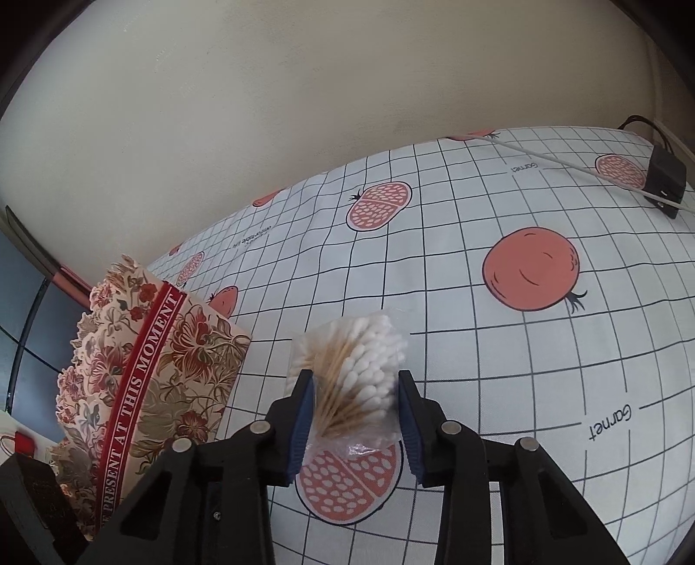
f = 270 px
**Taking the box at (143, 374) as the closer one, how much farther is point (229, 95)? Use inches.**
roughly 5.5 inches

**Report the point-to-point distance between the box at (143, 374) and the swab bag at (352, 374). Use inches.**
roughly 5.5 inches

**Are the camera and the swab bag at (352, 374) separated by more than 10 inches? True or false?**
false

